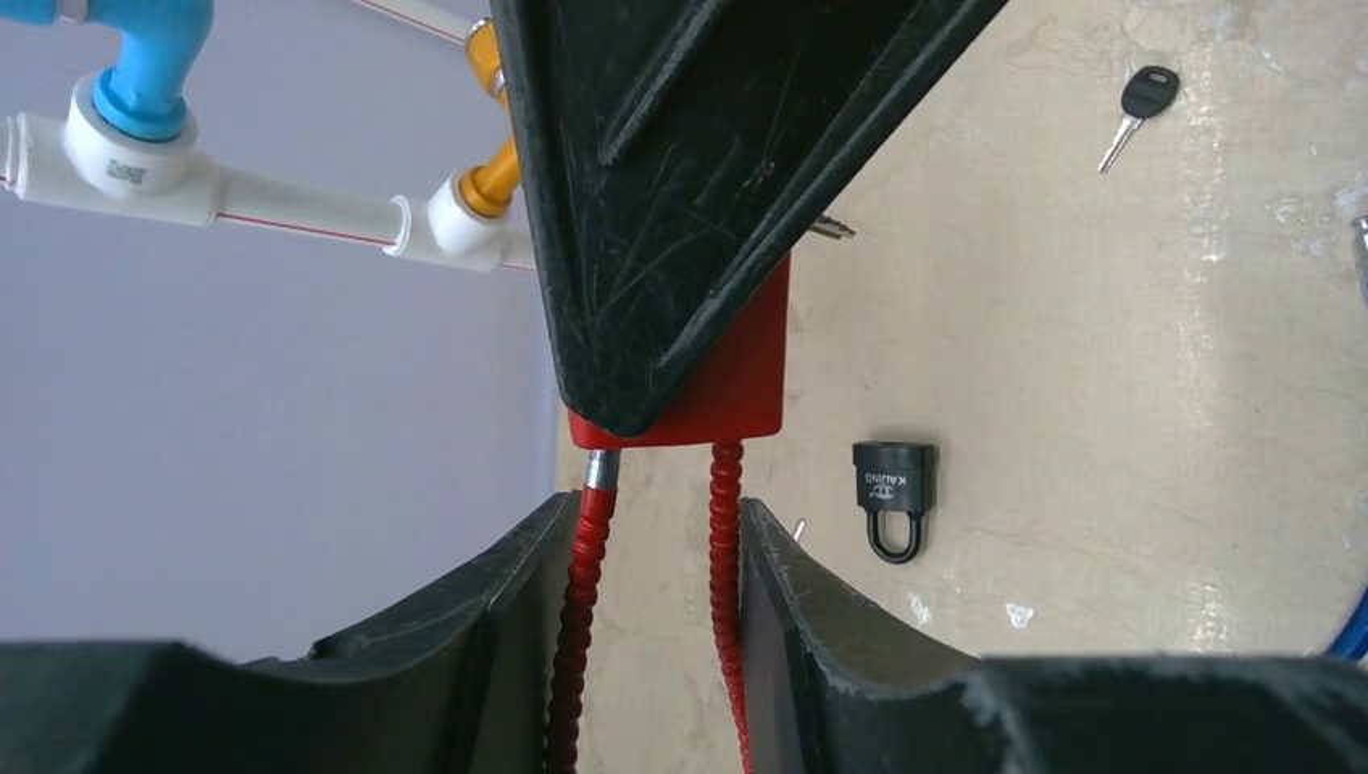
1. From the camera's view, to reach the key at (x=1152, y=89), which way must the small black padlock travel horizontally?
Right.
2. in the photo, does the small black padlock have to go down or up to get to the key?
Up.
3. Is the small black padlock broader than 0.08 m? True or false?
False.
